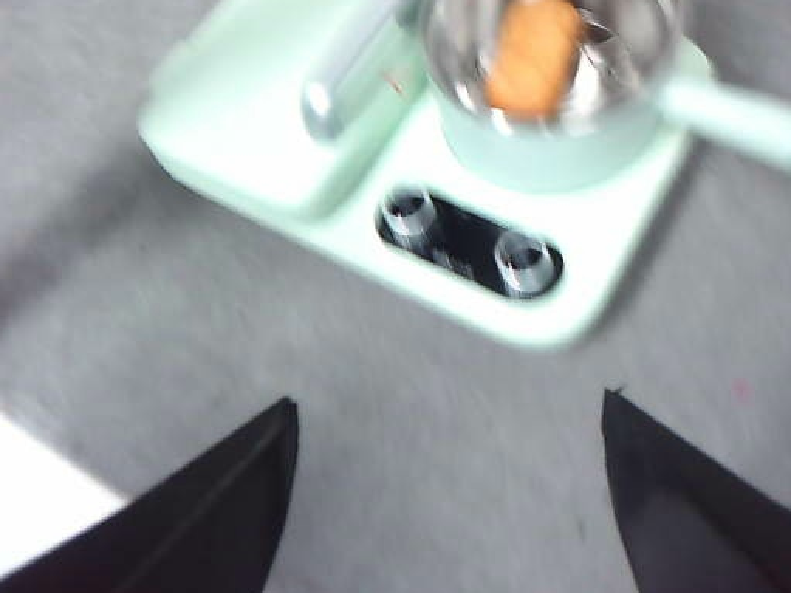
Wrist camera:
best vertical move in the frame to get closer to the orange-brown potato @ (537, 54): up
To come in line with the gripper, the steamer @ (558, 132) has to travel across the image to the left.
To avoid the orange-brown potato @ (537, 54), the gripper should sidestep left.
